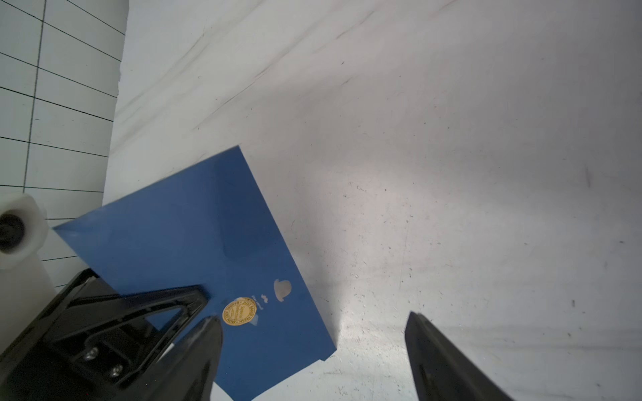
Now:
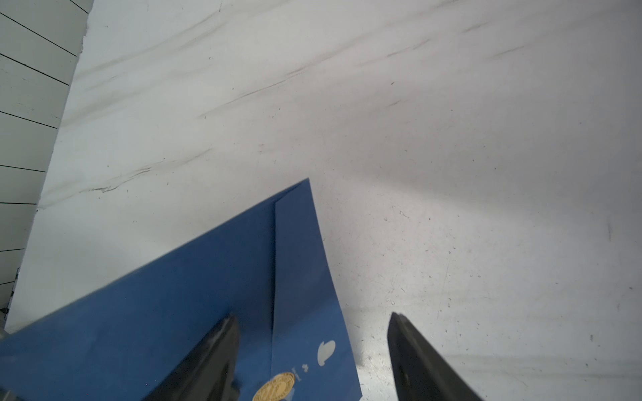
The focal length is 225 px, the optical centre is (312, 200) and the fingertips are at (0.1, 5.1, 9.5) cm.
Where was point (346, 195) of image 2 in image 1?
[309, 178]
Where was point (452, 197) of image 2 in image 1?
[406, 165]
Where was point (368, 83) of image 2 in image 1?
[322, 68]
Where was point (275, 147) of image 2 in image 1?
[250, 143]
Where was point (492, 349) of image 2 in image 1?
[457, 319]
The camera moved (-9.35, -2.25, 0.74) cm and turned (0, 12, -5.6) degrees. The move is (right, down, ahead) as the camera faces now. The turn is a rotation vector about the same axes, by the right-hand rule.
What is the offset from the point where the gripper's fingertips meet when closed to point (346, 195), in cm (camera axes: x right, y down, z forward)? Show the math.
Same point in image 1: (309, 178)
Lens distortion: small
Without the rotation = (309, 178) rotated by (0, -12, 5.6) degrees = (263, 175)
Parallax in x = 263 − 346 = -83 px
Pixels from centre = 263 − 312 = -49 px
Depth = (focal length × move right − pixels from centre × move ahead) / parallax = (225 × (-9.35) − (-49) × 0.74) / (-83) = (-2103.75 − (-36.26)) / (-83) = -2067.49 / (-83) = 24.9 cm
Right of the camera = (x − centre x) × depth / focal length = (346 − 312) × 24.9 / 225 = 3.8 cm
Down from the camera = (y − centre y) × depth / focal length = (195 − 200) × 24.9 / 225 = -0.6 cm
From the fingertips = (right, down, depth) − fingertips = (3.8, -0.6, 24.9) − (0.1, 5.1, 9.5) = (3.7, -5.7, 15.4) cm
If I closed now, would that point be between the fingertips? no
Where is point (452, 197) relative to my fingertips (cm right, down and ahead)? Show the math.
Same point in image 1: (406, 165)
Lens distortion: small
Without the rotation = (406, 165) rotated by (0, -12, 5.6) degrees = (357, 174)
Parallax in x = 357 − 452 = -95 px
Pixels from centre = 357 − 312 = 45 px
Depth = (focal length × move right − pixels from centre × move ahead) / parallax = (225 × (-9.35) − 45 × 0.74) / (-95) = (-2103.75 − 33.3) / (-95) = -2137.05 / (-95) = 22.5 cm
Right of the camera = (x − centre x) × depth / focal length = (452 − 312) × 22.5 / 225 = 14.0 cm
Down from the camera = (y − centre y) × depth / focal length = (197 − 200) × 22.5 / 225 = -0.3 cm
From the fingertips = (right, down, depth) − fingertips = (14.0, -0.3, 22.5) − (0.1, 5.1, 9.5) = (13.9, -5.4, 13.0) cm
If I closed now, would that point be between the fingertips? no
